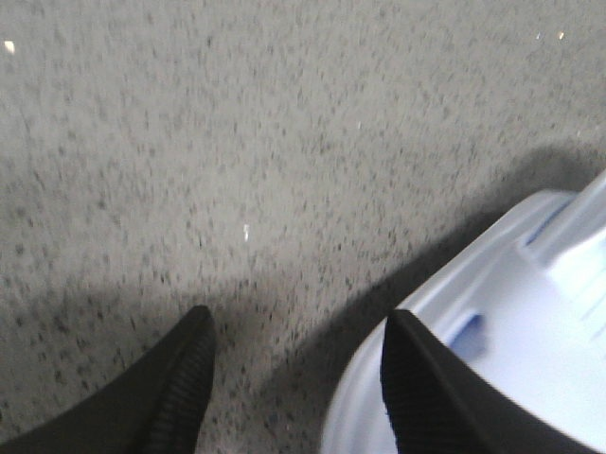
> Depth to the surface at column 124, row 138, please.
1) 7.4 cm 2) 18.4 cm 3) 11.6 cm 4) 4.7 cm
2)
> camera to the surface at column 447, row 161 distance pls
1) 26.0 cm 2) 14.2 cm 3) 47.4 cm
1)
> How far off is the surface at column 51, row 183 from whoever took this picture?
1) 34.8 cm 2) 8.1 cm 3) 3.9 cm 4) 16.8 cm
4)
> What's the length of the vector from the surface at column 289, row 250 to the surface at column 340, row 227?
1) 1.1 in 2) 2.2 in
1)
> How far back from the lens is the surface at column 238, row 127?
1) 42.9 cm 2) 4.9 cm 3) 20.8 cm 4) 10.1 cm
3)
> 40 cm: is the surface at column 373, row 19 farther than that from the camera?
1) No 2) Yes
1)
